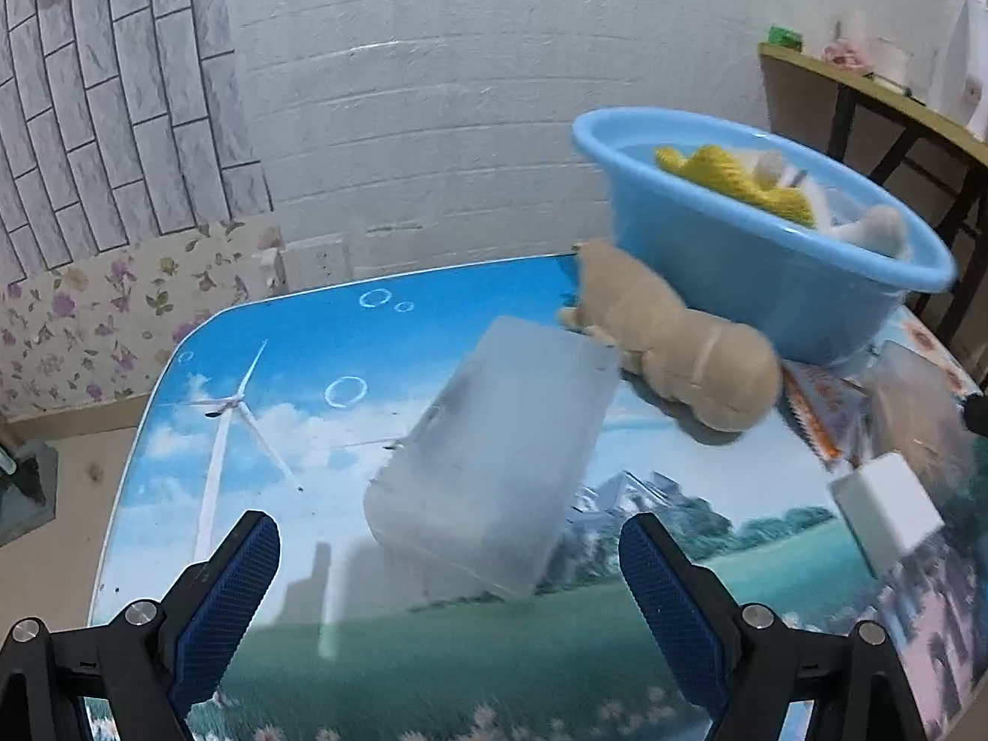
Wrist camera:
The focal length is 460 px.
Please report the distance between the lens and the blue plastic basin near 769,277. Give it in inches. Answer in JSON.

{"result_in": 6.2}

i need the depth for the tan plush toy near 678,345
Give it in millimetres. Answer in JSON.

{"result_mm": 168}

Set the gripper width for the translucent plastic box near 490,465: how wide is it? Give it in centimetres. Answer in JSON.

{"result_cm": 5.9}

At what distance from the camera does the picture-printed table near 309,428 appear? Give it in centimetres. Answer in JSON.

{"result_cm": 20.6}

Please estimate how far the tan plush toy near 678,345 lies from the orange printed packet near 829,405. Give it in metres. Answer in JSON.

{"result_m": 0.086}

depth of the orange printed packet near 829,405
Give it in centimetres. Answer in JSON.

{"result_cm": 15.7}

